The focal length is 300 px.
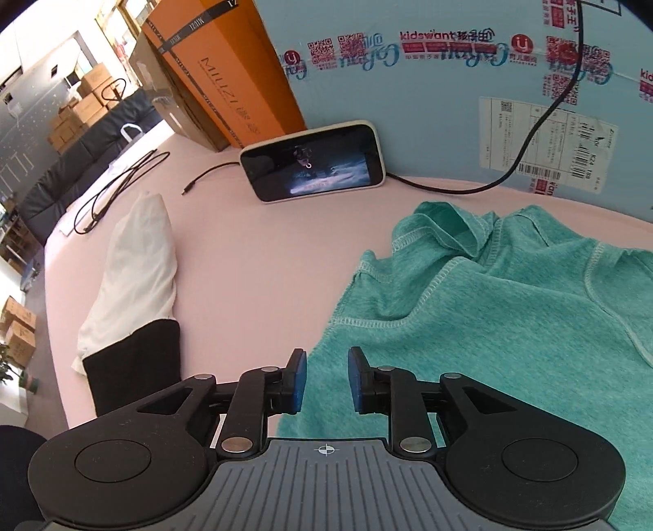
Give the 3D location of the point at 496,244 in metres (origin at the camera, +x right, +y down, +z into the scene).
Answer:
(0.125, -0.027, 0.200)

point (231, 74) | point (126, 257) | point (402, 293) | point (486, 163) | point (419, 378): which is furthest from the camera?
point (126, 257)

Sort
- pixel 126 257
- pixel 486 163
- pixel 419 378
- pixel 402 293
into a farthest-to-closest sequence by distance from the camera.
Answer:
pixel 126 257 > pixel 486 163 > pixel 402 293 > pixel 419 378

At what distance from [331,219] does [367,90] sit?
5.08 inches

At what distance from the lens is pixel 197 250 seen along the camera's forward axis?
33.6 centimetres

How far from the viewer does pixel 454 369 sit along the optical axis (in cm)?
17.4

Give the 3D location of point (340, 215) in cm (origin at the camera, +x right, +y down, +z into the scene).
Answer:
(1.2, -6.5, 29.3)

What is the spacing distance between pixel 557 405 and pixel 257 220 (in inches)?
12.86

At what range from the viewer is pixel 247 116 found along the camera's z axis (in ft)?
1.147

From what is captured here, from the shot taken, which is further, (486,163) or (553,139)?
(486,163)

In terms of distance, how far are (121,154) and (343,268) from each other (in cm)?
177.4

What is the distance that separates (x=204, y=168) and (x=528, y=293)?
50.2cm

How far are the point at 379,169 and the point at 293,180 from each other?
3.64 inches

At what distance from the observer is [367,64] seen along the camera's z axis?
0.207 metres

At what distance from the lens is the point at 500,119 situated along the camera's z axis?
19.6 cm

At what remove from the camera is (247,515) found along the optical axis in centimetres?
3.7

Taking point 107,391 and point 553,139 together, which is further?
point 107,391

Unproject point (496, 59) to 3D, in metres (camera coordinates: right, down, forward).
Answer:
(0.125, -0.165, 0.155)

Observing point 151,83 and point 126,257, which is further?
point 151,83

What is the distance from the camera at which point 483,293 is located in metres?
0.184

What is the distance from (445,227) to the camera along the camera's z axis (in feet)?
0.703

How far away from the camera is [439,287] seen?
0.194m

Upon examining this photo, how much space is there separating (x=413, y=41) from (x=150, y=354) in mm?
341
